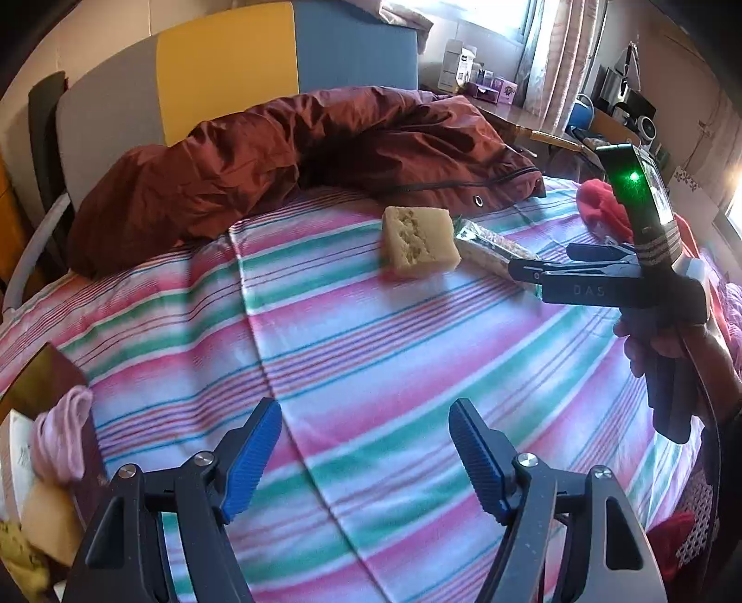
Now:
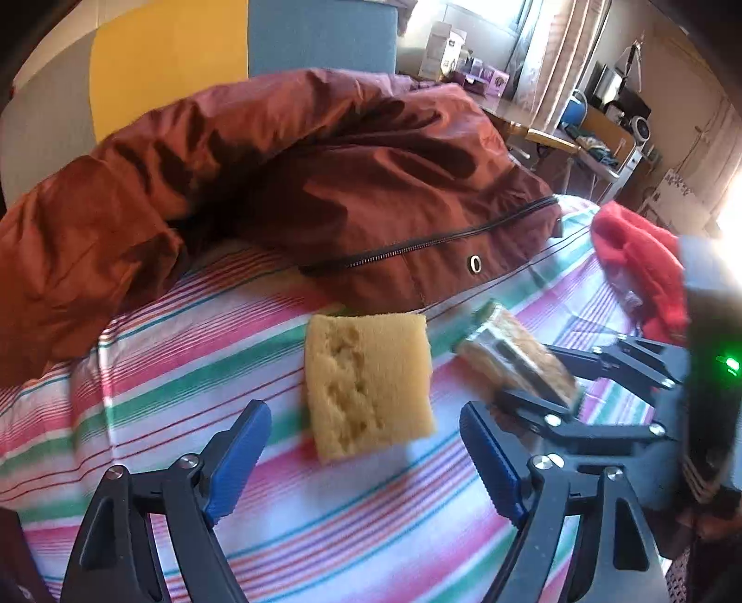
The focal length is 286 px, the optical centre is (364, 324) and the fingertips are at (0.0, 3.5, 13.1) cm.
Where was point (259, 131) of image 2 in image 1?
[351, 118]
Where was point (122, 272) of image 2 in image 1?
[263, 182]
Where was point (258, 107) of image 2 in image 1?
[350, 105]
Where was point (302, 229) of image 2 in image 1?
[375, 172]
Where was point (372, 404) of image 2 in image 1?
[423, 241]
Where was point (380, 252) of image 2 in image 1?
[421, 186]
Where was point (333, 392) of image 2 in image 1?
[402, 235]
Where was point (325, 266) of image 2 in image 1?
[389, 191]
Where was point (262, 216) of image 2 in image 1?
[348, 167]
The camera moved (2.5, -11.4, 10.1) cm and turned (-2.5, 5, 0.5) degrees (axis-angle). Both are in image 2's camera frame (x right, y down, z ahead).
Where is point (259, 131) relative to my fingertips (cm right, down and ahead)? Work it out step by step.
Same point in image 1: (351, 118)
Lens distortion: too large to triangulate
Depth by eye ~ 13.3 cm
Right of the camera ~ -6.2 cm
Down from the camera ~ -11.5 cm
Offset = (right, down, depth) - fingertips = (-6.2, -11.5, 13.3) - (0.0, 3.5, 13.1) = (-6.2, -15.0, 0.2) cm
Would the fingertips close on that exact spot? no
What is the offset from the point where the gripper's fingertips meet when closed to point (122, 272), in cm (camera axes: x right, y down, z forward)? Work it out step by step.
Same point in image 1: (263, 182)
Lens distortion: too large to triangulate
Depth by eye ~ 12.2 cm
Right of the camera ~ -14.3 cm
Down from the camera ~ -3.1 cm
Offset = (right, down, depth) - fingertips = (-14.3, -3.1, 12.2) - (0.0, 3.5, 13.1) = (-14.3, -6.6, -0.9) cm
Would the fingertips close on that exact spot? no
